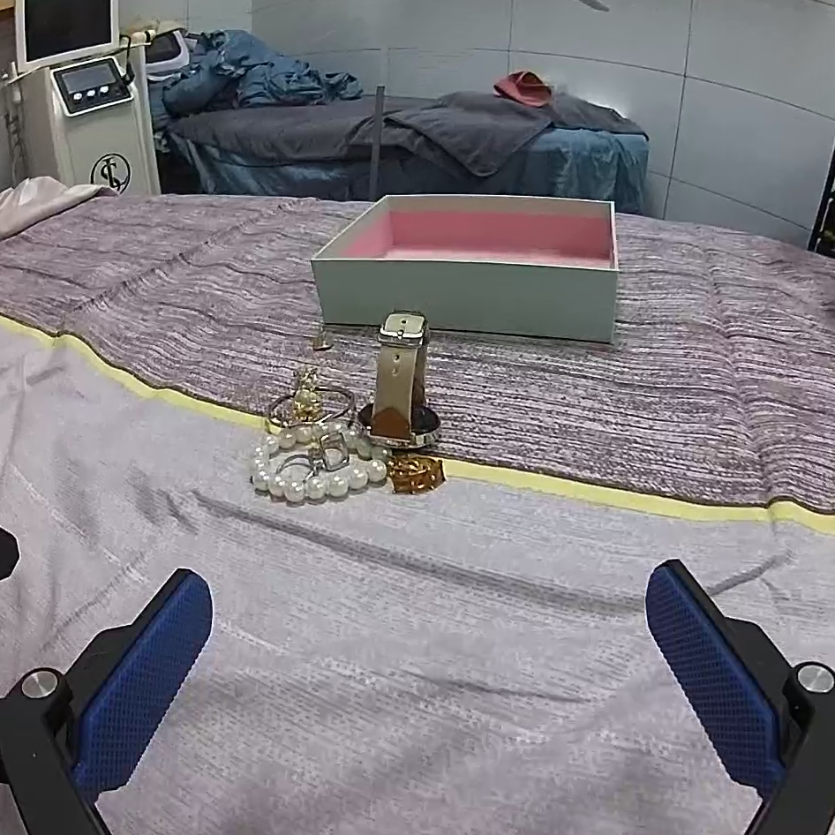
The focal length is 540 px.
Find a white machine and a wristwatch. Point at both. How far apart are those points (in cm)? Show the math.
White machine: pixel (77, 79), depth ≈ 106.1 cm
Wristwatch: pixel (400, 418), depth ≈ 23.5 cm
Difference in the image plane ≈ 136.2 cm
Depth difference = 106.1 − 23.5 = 82.6 cm
Distance = √(difference in the image plane² + depth difference²) = √(136.2² + 82.6²) = 159.3 cm
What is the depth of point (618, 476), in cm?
22.5
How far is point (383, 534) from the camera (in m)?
0.205
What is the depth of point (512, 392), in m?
0.284
